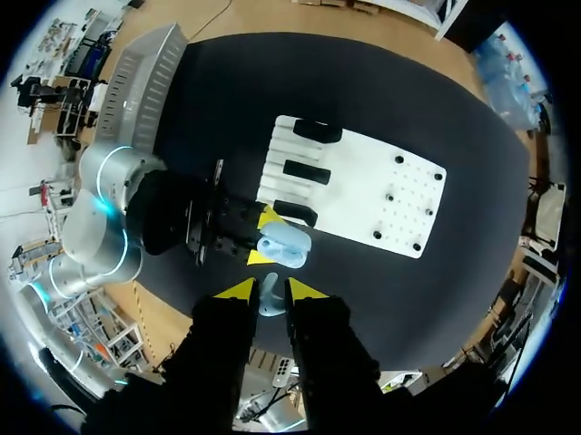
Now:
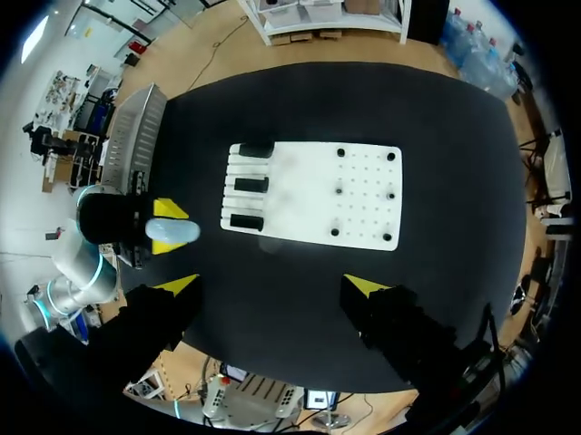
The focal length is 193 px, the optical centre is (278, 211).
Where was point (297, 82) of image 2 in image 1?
[363, 66]
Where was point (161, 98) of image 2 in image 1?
[180, 41]
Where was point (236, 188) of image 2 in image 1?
[286, 170]
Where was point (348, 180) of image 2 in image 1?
[398, 188]
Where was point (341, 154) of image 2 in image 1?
[399, 161]
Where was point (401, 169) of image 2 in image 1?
[442, 189]
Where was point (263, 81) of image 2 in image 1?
[323, 50]
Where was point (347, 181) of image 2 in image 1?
[397, 189]
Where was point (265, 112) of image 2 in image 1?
[323, 88]
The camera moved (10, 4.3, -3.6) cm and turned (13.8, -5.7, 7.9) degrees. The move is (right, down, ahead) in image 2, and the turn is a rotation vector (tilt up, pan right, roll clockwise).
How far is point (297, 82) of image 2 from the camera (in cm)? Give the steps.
Match in image 1: (363, 66)
Lens distortion: too large to triangulate
Depth by eye ≈ 30.8 cm
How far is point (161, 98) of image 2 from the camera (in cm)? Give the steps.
Match in image 1: (180, 41)
Lens distortion: too large to triangulate
Depth by eye ≈ 40.8 cm
